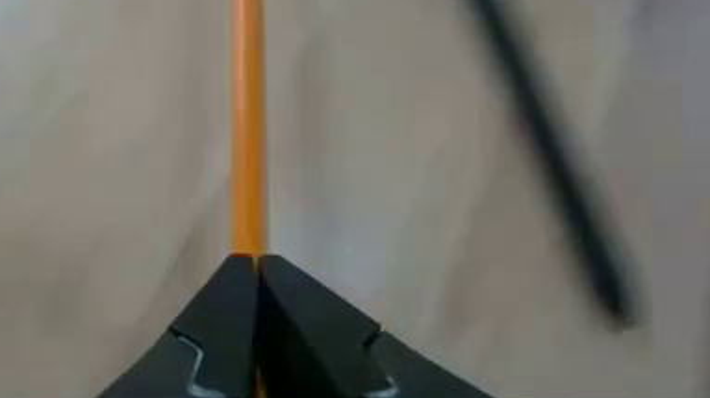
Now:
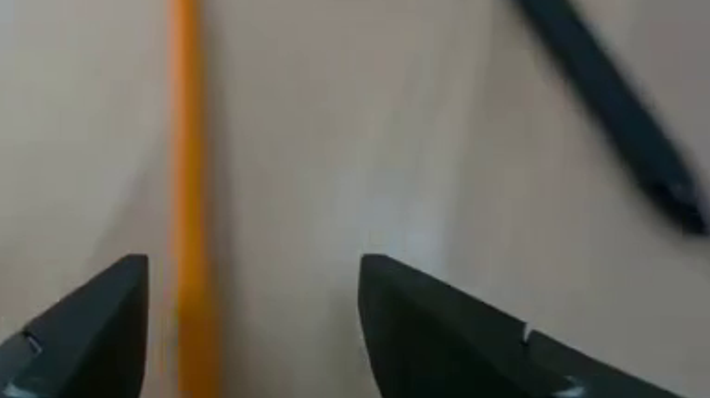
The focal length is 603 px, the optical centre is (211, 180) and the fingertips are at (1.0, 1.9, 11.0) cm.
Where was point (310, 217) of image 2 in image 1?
[340, 277]
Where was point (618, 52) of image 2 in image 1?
[599, 173]
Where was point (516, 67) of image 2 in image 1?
[511, 178]
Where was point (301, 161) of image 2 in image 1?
[336, 229]
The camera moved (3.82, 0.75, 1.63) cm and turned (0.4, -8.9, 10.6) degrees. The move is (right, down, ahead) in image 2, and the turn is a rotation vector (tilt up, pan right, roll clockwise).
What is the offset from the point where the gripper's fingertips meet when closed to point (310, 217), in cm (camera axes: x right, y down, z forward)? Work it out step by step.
In image 1: (340, 277)
Lens distortion: small
Without the rotation = (340, 277) rotated by (-0.4, 8.9, -10.6) degrees = (459, 251)
Disparity in x = 459 - 310 = 149 px
Pixels from centre = 459 - 211 = 248 px
Depth = (focal length * move right - pixels from centre * move ahead) / disparity = (603 * 3.82 - 248 * 1.63) / 149 = (2303.46 - 404.24) / 149 = 1899.22 / 149 = 12.7 cm
Right of the camera = (x - centre x) * depth / focal length = (310 - 211) * 12.7 / 603 = 2.1 cm
Down from the camera = (y - centre y) * depth / focal length = (217 - 180) * 12.7 / 603 = 0.8 cm
Offset = (right, down, depth) - fingertips = (2.1, 0.8, 12.7) - (1.0, 1.9, 11.0) = (1.1, -1.1, 1.7) cm
Between the fingers? no
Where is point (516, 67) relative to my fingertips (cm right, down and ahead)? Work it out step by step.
In image 1: (511, 178)
Lens distortion: small
Without the rotation = (511, 178) rotated by (-0.4, 8.9, -10.6) degrees = (632, 113)
Disparity in x = 632 - 516 = 116 px
Pixels from centre = 632 - 211 = 421 px
Depth = (focal length * move right - pixels from centre * move ahead) / disparity = (603 * 3.82 - 421 * 1.63) / 116 = (2303.46 - 686.23) / 116 = 1617.23 / 116 = 13.9 cm
Right of the camera = (x - centre x) * depth / focal length = (516 - 211) * 13.9 / 603 = 7.0 cm
Down from the camera = (y - centre y) * depth / focal length = (67 - 180) * 13.9 / 603 = -2.6 cm
Offset = (right, down, depth) - fingertips = (7.0, -2.6, 13.9) - (1.0, 1.9, 11.0) = (6.0, -4.5, 2.9) cm
Between the fingers? no
